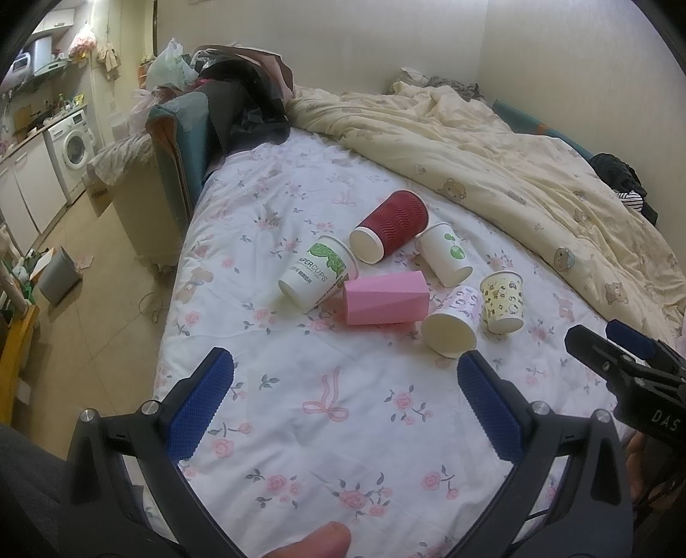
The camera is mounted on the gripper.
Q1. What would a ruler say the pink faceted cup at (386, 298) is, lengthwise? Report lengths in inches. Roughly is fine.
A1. I'd guess 4 inches.

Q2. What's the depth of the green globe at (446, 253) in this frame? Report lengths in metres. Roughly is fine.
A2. Around 0.36 metres.

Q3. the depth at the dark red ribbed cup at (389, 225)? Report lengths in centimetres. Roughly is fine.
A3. It's about 39 centimetres away.

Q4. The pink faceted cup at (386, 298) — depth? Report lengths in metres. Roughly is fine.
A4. Close to 0.30 metres.

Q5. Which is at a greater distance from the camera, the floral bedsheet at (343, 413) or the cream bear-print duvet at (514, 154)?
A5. I think the cream bear-print duvet.

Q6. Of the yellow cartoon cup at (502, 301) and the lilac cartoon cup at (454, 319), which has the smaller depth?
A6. The lilac cartoon cup is closer.

